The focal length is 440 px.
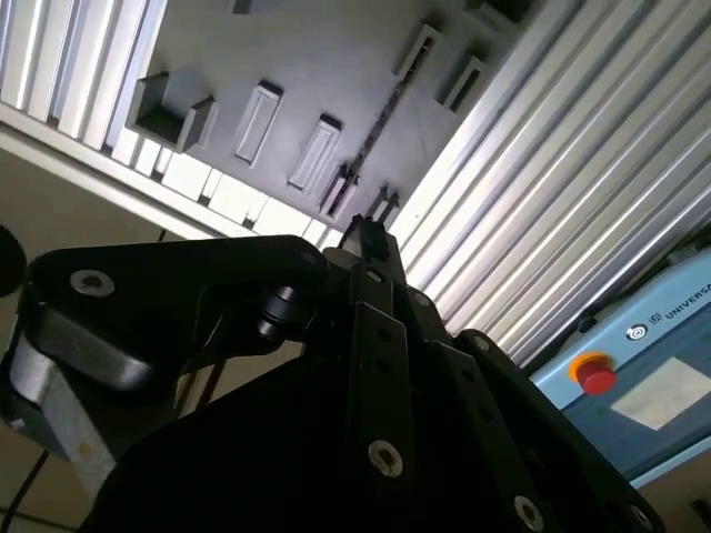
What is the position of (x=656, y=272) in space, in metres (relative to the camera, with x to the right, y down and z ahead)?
(0.263, 0.006, 0.379)

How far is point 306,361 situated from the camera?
0.087 metres

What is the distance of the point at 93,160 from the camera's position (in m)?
0.337

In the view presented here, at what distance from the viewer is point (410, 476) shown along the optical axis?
0.202 feet

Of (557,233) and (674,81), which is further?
(557,233)

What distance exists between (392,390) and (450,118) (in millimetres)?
276

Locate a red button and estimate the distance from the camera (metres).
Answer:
(594,372), 0.362 metres

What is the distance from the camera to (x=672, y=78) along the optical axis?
0.303 m

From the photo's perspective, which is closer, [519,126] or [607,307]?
[519,126]

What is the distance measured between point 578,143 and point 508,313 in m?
0.158

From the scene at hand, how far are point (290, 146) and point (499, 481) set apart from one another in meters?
0.290

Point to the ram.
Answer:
(376, 123)

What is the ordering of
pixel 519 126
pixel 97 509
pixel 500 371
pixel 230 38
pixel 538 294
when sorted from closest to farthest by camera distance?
pixel 97 509
pixel 500 371
pixel 230 38
pixel 519 126
pixel 538 294

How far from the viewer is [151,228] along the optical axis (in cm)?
36.8

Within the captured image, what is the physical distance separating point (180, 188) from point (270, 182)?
7.5 cm

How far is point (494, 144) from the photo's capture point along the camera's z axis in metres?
0.328

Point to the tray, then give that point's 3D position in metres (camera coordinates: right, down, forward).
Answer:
(278,67), at (-0.051, -0.134, 0.295)

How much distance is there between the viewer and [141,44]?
0.296 m

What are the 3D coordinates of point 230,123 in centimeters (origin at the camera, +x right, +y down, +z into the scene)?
(-8.9, -10.2, 31.4)

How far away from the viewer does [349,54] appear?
29.2 centimetres
